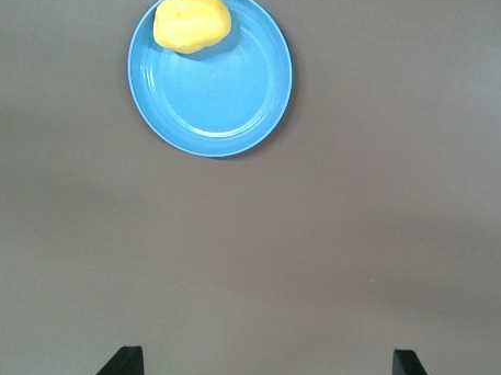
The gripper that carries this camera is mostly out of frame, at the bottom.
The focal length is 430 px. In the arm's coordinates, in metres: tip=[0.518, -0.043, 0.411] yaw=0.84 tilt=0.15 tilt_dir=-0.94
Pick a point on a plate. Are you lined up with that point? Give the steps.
Plate: pixel (213, 101)
Going straight down, the gripper lands at: (298, 169)
Offset right in the picture: about -0.106 m
Offset up in the picture: about 0.090 m
Picture right, in the arm's axes = (cos(yaw), sin(yaw)) = (cos(0.84), sin(0.84)) = (0.667, 0.745)
Picture up, in the arm's axes = (-sin(yaw), cos(yaw)) = (-0.745, 0.667)
Move = offset right * picture right + offset up * picture up = -0.106 * (0.667, 0.745) + 0.090 * (-0.745, 0.667) = (-0.138, -0.019) m
New position = tip + move = (0.518, -0.043) + (-0.138, -0.019) = (0.380, -0.062) m
Distance to move = sqrt((-0.138)^2 + (-0.019)^2) = 0.139 m
Lined up (within 0.02 m)? 0.139 >= 0.02, so no
